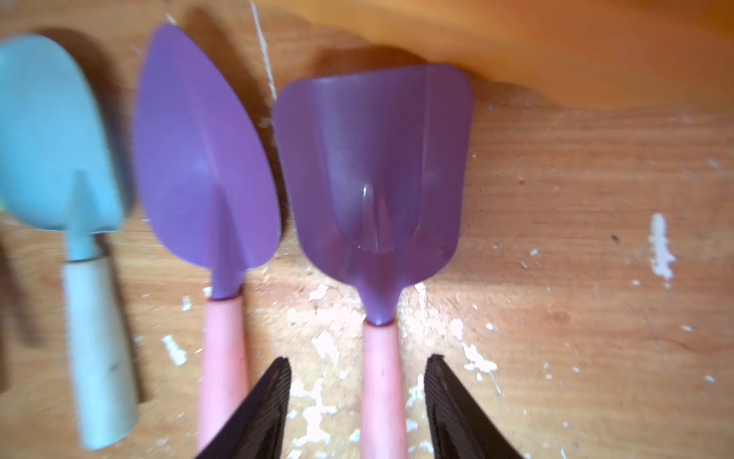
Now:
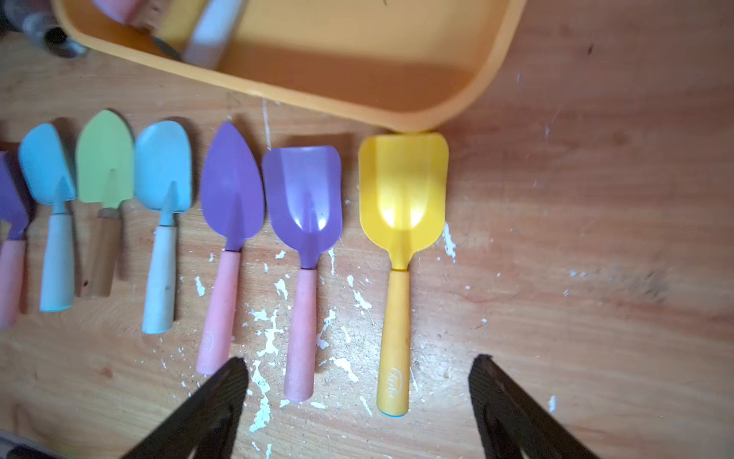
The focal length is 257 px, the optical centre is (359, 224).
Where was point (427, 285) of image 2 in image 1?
[607, 328]
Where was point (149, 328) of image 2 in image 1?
[95, 441]
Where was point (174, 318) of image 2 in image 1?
[141, 400]
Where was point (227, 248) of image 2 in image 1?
[216, 294]
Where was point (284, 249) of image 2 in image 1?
[326, 283]
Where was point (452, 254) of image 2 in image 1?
[666, 273]
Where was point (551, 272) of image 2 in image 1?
out of view
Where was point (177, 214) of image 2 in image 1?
[103, 233]
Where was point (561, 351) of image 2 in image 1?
out of view
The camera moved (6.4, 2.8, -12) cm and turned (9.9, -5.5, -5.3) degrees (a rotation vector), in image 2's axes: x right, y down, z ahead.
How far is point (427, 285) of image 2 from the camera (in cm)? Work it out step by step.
Same point in image 1: (607, 328)
Lens distortion: small
Without the rotation = (607, 328) rotated by (-9.9, 5.5, 5.3) degrees = (676, 430)
Parallax in x = 676 - 427 = 249 px
Pixels from centre = 676 - 359 = 317 px
Depth = (focal length * move right - pixels from centre * move ahead) / parallax = (257 * 6.4 - 317 * (-12)) / 249 = (1644.8 - (-3804)) / 249 = 5448.8 / 249 = 21.9 cm
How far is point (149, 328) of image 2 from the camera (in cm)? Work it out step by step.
Same point in image 1: (95, 441)
Lens distortion: small, but non-square pixels can throw off triangulation
Depth by eye ~ 25.9 cm
